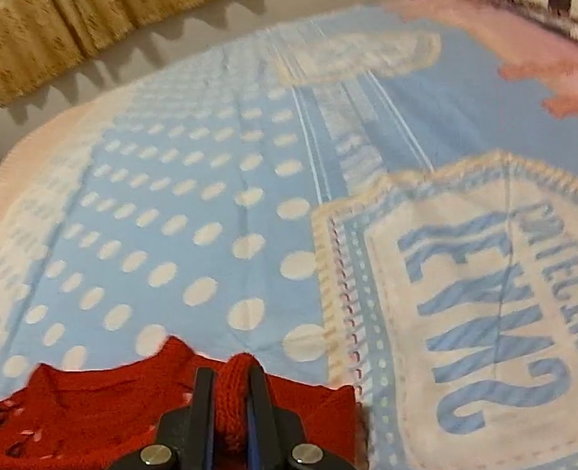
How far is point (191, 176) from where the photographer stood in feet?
1.537

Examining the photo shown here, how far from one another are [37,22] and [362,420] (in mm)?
2078

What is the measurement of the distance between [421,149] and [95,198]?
0.437 m

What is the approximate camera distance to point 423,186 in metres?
0.342

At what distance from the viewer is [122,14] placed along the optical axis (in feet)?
4.807

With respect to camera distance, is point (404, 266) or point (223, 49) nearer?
point (404, 266)

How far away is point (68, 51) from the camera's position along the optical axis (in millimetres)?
1536

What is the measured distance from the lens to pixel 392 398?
0.216 metres

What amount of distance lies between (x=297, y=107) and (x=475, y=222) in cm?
31.5

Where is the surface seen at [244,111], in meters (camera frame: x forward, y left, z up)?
(0.572, 0.063, 0.190)

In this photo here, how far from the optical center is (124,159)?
582 millimetres

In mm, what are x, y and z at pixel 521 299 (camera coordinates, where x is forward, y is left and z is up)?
(237, -167, -39)

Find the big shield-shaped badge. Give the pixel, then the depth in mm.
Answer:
(516, 317), 229 mm

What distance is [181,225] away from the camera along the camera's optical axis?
40.1 centimetres

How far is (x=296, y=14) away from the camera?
1649mm

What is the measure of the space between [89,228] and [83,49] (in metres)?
1.615

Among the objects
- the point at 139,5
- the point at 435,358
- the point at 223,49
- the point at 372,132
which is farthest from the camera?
the point at 139,5

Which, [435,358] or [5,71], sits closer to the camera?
[435,358]
